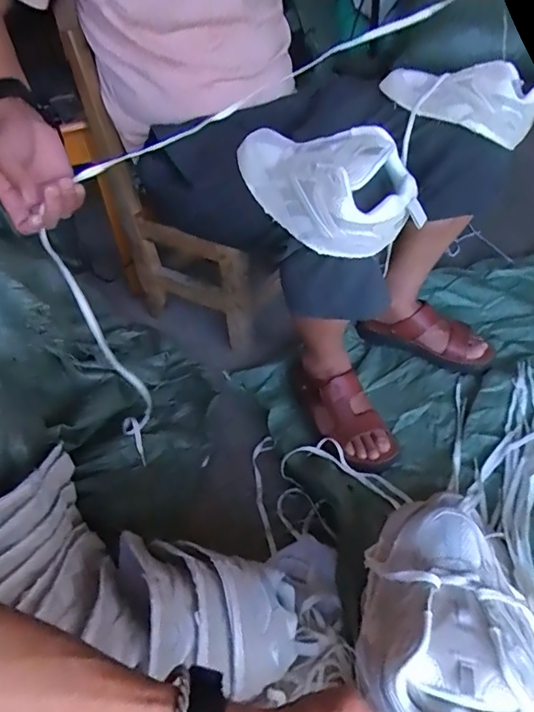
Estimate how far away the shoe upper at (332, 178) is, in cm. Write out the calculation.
Edges: (246, 186), (417, 186)
Real span ≈ 21.4 cm
Apparent span = 417 − 246 = 171 px
Focal length ≈ 500 px
Distance = focal length × real span ÷ apparent span = 500 × 21.4 ÷ 171 = 62.6 cm
